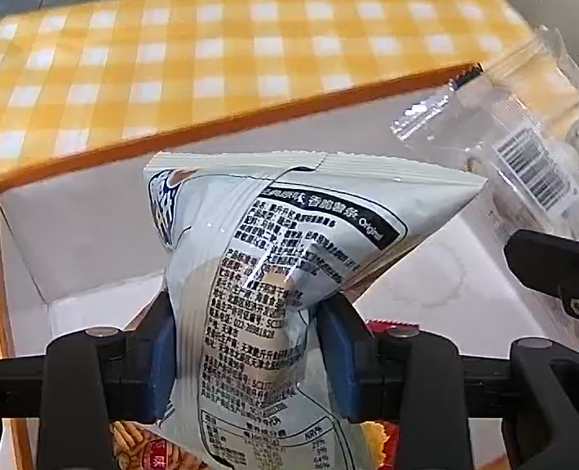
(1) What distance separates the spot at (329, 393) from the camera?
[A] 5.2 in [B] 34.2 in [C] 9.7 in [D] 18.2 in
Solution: A
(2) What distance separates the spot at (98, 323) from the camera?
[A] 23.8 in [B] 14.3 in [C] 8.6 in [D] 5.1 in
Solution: B
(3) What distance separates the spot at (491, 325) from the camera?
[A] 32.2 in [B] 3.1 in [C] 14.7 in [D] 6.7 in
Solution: C
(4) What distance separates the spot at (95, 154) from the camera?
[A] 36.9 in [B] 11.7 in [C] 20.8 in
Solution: B
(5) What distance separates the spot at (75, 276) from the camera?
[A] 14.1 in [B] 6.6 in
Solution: A
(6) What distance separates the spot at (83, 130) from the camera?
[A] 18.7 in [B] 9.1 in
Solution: A
